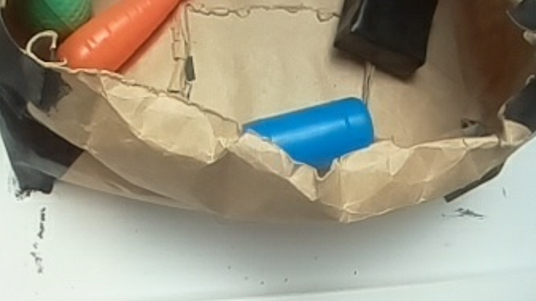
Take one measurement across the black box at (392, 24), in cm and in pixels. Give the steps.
Physical span ≈ 4.9 cm
Edge pixels: (343, 1), (427, 41)
Span in the image = √((427 − 343)² + (41 − 1)²) = 93 px
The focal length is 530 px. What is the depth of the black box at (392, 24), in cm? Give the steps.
Depth = focal length × physical span / span in the image = 530 × 4.9 / 93 = 27.9 cm
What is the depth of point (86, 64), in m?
0.278
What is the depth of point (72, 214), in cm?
29.8
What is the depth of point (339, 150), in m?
0.268
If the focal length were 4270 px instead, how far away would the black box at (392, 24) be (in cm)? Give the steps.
Depth = focal length × physical span / span in the image = 4270 × 4.9 / 93 = 225.0 cm
